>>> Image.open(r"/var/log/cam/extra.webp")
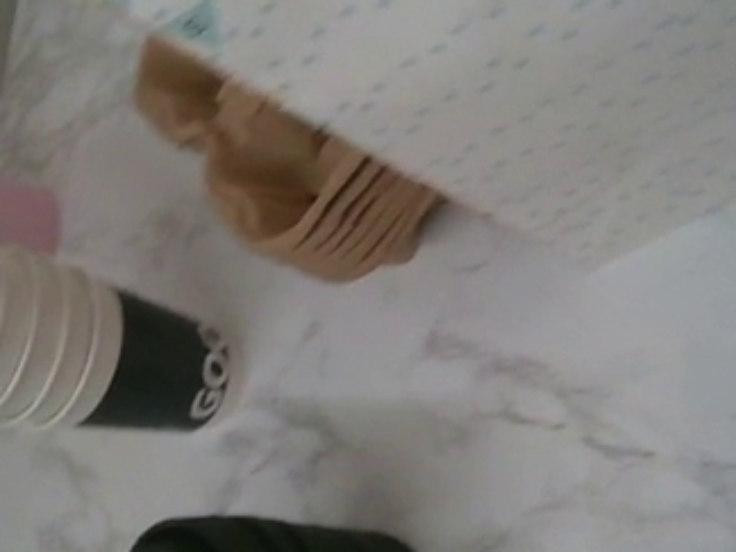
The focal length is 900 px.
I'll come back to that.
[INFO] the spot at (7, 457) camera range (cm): 67.7
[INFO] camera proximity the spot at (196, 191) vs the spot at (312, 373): spot at (312, 373)
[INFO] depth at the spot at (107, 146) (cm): 69.0
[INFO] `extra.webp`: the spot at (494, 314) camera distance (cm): 41.1
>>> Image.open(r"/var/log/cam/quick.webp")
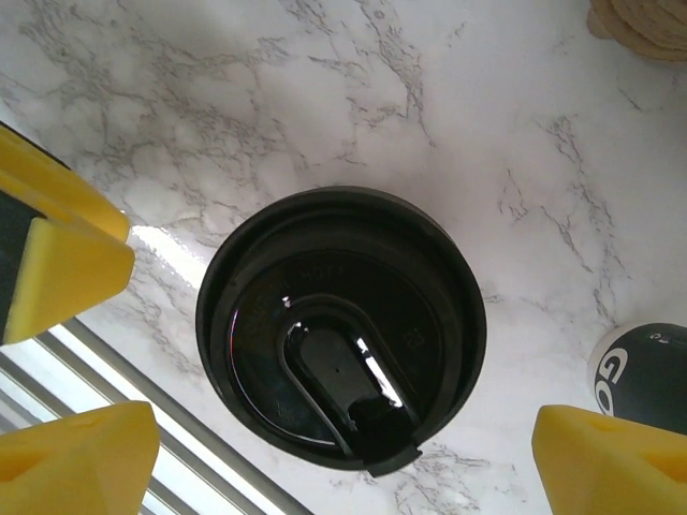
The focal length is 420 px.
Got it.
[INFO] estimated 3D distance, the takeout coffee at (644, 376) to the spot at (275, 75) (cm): 23.4
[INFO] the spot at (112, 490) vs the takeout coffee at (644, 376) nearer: spot at (112, 490)
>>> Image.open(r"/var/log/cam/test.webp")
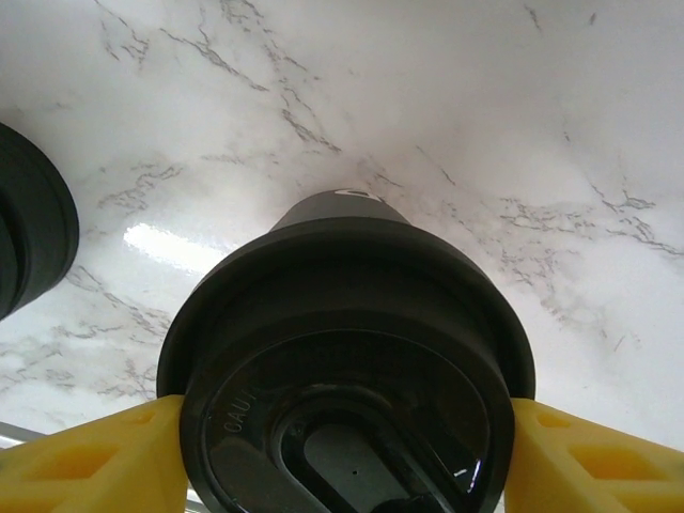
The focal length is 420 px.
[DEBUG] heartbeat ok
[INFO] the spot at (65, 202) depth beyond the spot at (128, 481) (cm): 12.0
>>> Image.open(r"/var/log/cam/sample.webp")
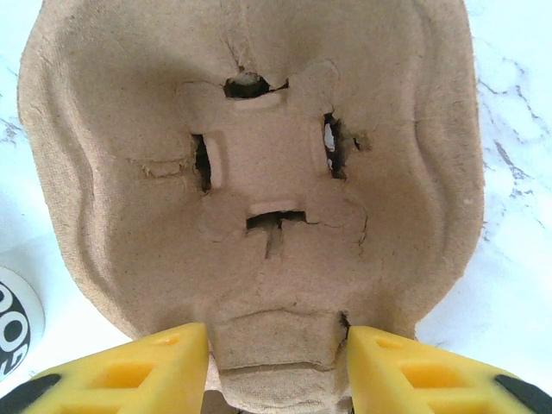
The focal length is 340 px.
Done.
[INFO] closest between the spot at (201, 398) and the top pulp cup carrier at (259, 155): spot at (201, 398)
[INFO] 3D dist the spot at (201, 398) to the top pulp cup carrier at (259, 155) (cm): 7.8
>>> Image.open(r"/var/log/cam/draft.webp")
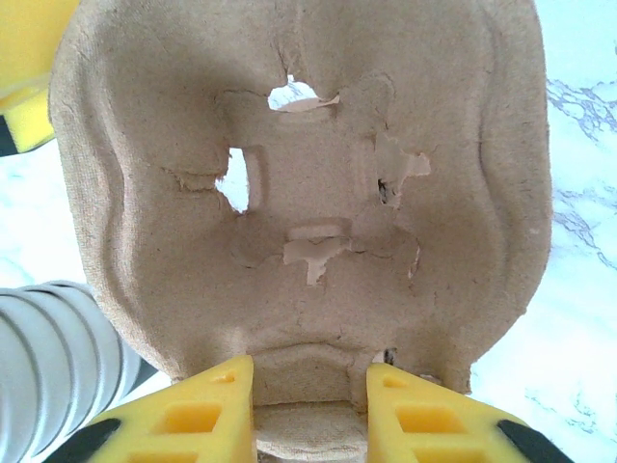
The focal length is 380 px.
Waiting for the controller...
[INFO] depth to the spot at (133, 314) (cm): 9.0
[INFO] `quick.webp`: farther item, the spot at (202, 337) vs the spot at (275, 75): spot at (275, 75)
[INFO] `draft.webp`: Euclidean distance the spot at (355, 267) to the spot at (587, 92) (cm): 25.3
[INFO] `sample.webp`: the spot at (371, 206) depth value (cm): 10.3
